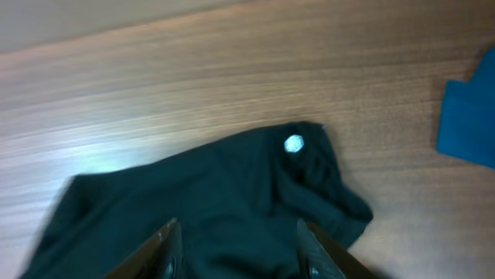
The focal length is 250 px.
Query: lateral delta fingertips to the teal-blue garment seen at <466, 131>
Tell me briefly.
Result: 22.8 centimeters right to line up with the teal-blue garment seen at <466, 131>.
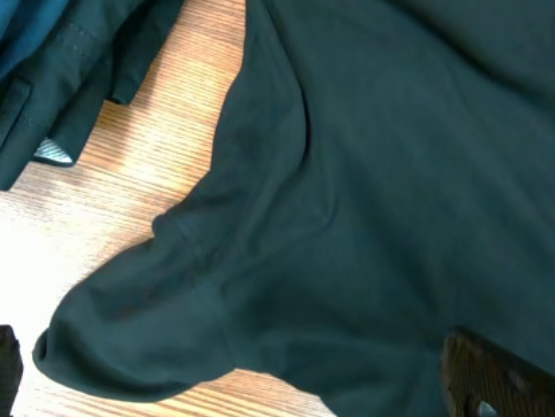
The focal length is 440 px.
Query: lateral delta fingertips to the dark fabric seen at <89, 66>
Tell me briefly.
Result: 7.0 centimeters left to line up with the dark fabric seen at <89, 66>.
